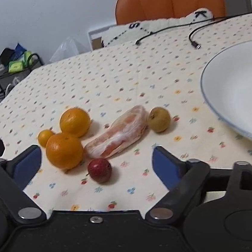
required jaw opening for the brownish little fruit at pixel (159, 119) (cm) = 2.5
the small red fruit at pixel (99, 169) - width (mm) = 23
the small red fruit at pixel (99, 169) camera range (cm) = 20.0
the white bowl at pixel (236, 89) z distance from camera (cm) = 23.2
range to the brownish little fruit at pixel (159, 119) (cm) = 22.9
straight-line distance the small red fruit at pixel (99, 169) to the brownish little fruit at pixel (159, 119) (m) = 0.082
